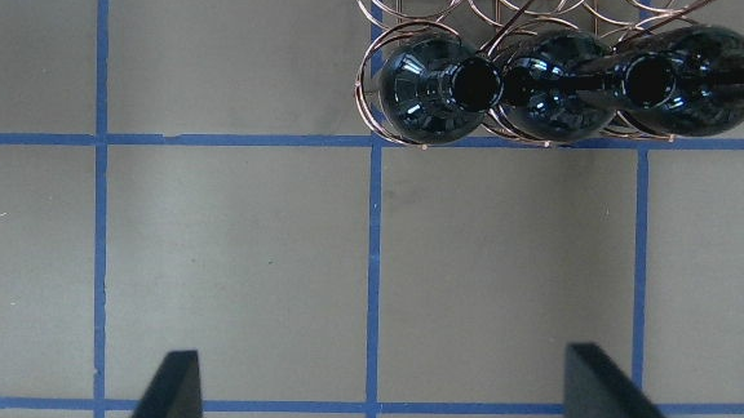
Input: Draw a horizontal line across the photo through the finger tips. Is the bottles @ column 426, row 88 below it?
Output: No
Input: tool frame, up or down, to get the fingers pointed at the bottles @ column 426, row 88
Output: up
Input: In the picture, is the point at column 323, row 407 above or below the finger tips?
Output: Below
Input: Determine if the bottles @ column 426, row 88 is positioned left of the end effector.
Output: No
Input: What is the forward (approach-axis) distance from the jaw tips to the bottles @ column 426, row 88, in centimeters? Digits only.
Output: 19.2
